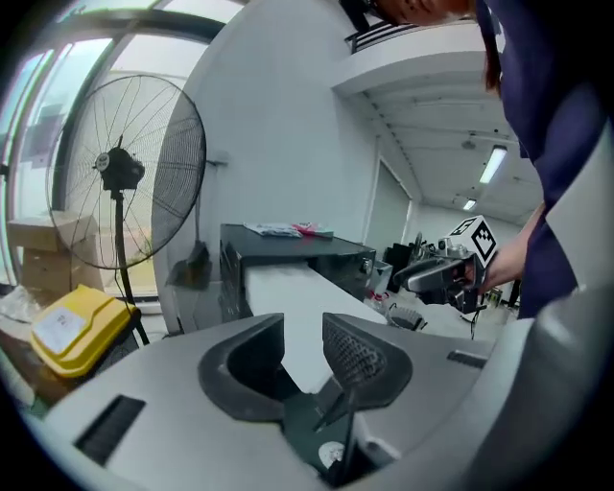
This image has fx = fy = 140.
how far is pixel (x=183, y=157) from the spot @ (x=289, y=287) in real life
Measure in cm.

~89.8 cm

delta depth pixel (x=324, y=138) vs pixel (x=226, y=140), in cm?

~49.0 cm

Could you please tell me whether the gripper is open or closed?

The gripper is open, with a gap between its two jaws.

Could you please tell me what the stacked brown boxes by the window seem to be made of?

They seem to be made of cardboard.

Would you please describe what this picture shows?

This wide-angle view from a gripper shows a bright indoor space with a large black fan by the windows, a yellow container, a dark cabinet-like unit with a white surface in front, and a person in dark blue holding a device with a black-and-white marker on it.

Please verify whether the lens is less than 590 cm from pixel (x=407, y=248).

yes

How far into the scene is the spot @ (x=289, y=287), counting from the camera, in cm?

~27.7 cm

